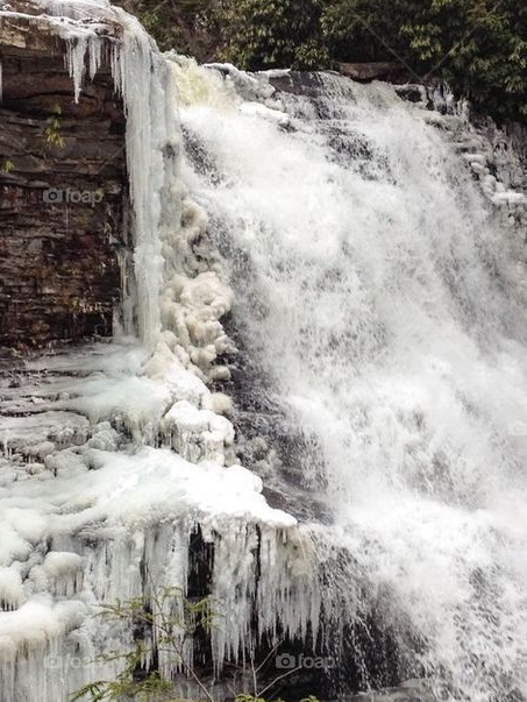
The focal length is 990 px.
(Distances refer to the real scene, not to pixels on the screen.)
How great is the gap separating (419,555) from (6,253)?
423 centimetres

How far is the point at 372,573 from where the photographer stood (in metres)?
7.38

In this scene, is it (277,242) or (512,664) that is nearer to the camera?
(512,664)

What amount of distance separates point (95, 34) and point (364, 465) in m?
4.26

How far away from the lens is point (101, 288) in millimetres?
8864

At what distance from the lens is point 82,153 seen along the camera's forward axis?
341 inches

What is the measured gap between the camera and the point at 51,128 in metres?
8.45

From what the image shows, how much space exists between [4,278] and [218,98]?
4512 mm

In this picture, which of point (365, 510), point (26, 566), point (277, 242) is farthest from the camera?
point (277, 242)

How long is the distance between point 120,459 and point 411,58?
8478 mm

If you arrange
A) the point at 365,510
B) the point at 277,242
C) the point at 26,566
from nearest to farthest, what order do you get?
1. the point at 26,566
2. the point at 365,510
3. the point at 277,242

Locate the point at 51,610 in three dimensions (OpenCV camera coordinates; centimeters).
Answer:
(-140, 172, 658)

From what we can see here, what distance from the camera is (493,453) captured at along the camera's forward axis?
9.57 metres

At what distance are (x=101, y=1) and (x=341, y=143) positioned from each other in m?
4.07

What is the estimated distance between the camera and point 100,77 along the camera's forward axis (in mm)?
8410

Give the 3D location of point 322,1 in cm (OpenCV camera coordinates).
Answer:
(86, -504, 1437)

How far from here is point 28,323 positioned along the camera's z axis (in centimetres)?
854

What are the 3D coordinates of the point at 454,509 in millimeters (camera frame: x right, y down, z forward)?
(1650, 1369, 8535)

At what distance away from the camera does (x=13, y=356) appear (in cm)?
839

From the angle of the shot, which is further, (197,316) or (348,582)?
(197,316)

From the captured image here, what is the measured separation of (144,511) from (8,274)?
270 centimetres

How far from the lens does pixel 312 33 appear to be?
14.5 metres

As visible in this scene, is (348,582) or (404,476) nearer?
(348,582)
